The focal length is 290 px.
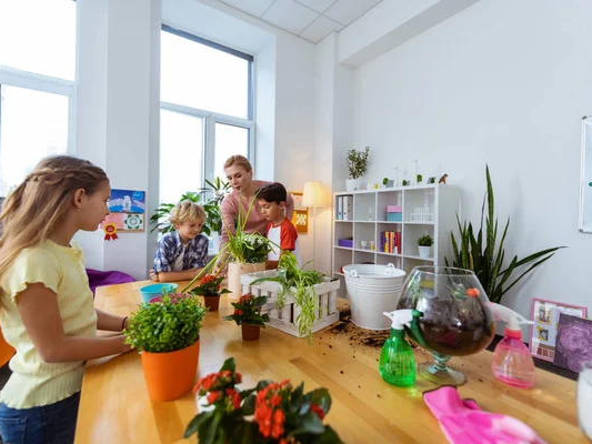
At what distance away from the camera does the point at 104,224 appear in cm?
291

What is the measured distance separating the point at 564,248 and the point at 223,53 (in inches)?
182

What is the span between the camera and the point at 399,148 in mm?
3654

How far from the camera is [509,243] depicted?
2.72m

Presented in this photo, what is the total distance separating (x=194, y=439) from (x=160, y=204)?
3.29 metres

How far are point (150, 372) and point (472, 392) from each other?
0.75 m

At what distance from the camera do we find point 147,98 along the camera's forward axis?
3.15 metres

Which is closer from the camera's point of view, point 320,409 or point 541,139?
point 320,409

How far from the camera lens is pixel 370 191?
11.4ft

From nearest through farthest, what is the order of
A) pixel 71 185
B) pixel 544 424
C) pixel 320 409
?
pixel 320 409
pixel 544 424
pixel 71 185

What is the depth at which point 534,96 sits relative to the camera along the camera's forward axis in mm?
2580

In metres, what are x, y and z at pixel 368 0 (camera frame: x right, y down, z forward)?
(0.85, -2.61, 3.46)

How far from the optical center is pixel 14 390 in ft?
2.68

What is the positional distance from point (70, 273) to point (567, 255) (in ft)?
10.7

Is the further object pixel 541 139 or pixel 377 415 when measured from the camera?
pixel 541 139

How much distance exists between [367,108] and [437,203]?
1.92 metres

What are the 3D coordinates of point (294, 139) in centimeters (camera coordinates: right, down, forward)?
(-2, -121, 428)

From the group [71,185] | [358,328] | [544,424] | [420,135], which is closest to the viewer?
[544,424]

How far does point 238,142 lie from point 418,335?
13.5ft

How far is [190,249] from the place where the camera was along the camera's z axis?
7.33ft

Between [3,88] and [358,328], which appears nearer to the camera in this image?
[358,328]

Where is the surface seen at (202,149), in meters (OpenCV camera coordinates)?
(-1.30, -1.01, 4.04)

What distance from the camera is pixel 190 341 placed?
68 centimetres
